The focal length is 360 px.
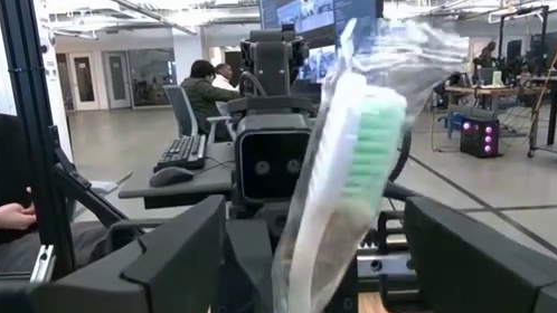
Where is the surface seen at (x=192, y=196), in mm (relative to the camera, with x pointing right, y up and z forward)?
(-230, -106, 983)

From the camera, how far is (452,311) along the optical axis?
8.2 centimetres

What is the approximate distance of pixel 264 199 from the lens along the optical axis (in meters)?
0.22

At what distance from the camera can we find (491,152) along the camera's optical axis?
14.859ft

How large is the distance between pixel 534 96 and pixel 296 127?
5.56 meters

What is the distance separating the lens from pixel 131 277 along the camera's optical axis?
0.203ft

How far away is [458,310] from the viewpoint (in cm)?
8.0

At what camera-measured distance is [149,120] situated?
5.10m

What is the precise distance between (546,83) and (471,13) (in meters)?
1.39

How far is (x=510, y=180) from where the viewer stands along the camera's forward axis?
3.68m

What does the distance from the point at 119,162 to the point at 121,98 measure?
1629 mm

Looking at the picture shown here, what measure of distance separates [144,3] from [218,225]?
5454 millimetres

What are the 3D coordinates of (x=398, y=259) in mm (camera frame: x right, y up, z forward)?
(65, -56, 198)

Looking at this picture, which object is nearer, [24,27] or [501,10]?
[24,27]

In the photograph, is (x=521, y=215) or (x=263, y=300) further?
(x=521, y=215)

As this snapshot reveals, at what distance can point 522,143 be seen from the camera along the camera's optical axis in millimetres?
5024

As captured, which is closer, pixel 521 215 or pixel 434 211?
pixel 434 211

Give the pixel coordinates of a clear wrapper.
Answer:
(353, 169)
